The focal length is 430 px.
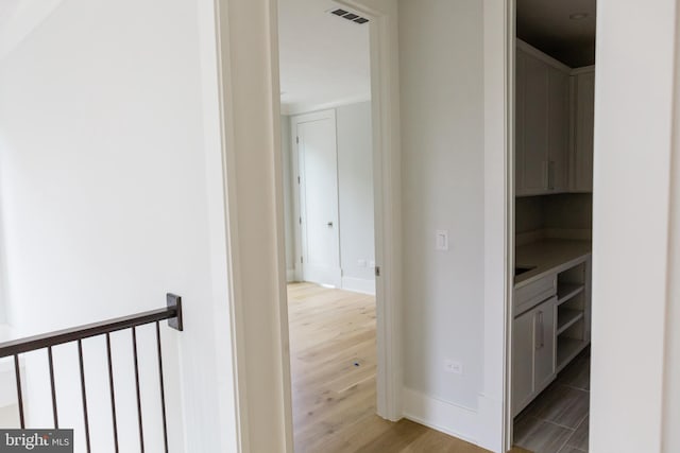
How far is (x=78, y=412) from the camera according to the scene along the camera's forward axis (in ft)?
8.89

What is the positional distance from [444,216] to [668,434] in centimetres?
205

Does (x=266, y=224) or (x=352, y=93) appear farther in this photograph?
(x=352, y=93)

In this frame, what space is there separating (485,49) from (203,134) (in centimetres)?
152

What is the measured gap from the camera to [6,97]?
374 centimetres

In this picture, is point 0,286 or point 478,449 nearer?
point 478,449

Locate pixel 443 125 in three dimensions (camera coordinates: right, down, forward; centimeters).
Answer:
(59, -57, 244)

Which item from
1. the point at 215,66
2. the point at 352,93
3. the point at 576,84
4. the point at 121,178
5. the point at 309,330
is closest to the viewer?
the point at 215,66

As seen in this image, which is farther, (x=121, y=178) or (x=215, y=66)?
(x=121, y=178)

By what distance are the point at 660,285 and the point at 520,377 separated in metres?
2.38

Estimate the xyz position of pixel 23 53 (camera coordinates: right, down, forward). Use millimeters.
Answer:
(-2397, -1313, 3271)

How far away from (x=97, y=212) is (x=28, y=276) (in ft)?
5.71

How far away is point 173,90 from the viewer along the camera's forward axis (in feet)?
5.56

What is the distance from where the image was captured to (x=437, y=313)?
2553 mm

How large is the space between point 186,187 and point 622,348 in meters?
1.52

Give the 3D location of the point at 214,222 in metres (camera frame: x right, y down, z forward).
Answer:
(-0.44, -0.01, 1.50)

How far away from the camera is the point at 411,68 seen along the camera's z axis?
254 cm

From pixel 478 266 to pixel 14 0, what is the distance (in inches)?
138

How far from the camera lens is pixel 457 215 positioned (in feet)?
7.95

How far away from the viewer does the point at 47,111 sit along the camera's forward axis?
9.79ft

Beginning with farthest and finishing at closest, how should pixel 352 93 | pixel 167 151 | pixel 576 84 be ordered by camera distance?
pixel 352 93 > pixel 576 84 > pixel 167 151

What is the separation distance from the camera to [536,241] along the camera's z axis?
4199 mm

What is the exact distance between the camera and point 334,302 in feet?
18.6
